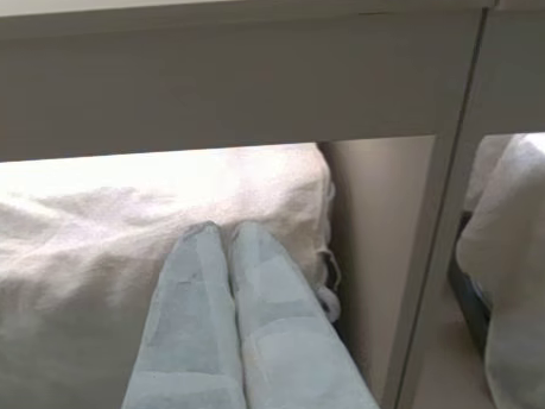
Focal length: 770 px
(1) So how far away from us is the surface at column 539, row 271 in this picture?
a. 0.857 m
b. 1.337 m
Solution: a. 0.857 m
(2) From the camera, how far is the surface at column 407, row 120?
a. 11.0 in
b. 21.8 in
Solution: b. 21.8 in
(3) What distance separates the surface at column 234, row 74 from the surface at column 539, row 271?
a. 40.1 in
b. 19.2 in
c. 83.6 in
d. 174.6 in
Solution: b. 19.2 in
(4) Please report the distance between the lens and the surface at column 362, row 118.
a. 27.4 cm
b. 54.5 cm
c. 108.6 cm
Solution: b. 54.5 cm
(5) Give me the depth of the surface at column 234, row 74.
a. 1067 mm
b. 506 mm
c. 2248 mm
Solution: b. 506 mm
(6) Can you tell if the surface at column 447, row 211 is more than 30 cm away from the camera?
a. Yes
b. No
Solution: a. Yes
